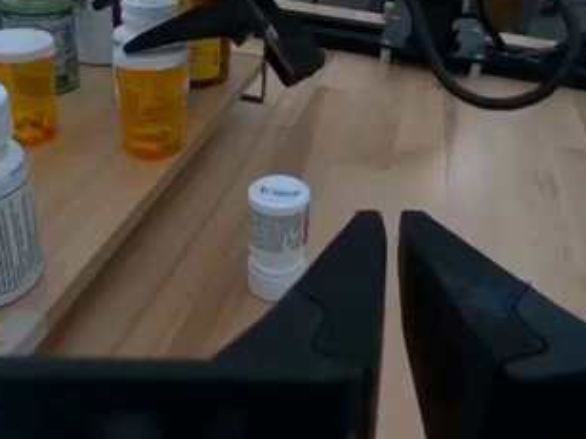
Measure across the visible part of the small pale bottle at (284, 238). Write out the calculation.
Physical size: about 3.2 cm
Edges: (249, 238), (306, 238)
Size in pixels = 306 - 249 = 57 px
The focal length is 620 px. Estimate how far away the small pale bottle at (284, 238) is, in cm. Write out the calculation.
Distance from the camera = focal length * physical size / size in pixels = 620 * 3.2 / 57 = 34.8 cm
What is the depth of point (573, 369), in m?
0.056
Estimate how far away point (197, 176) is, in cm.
47.3
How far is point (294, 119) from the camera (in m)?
0.580
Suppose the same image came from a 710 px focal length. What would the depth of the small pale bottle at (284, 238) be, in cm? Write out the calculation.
Distance from the camera = focal length * physical size / size in pixels = 710 * 3.2 / 57 = 39.9 cm
